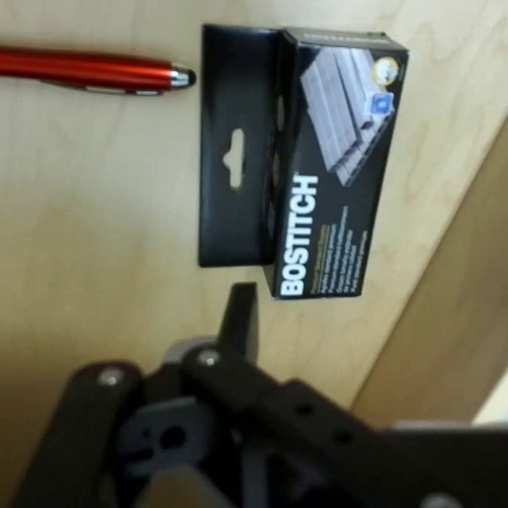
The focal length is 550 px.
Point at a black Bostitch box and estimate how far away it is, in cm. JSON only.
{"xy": [302, 86], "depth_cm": 18.8}
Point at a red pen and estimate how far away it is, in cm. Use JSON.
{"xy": [103, 73], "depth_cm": 19.0}
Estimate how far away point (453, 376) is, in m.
0.247
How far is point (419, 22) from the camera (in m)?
0.212
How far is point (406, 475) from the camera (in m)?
0.074
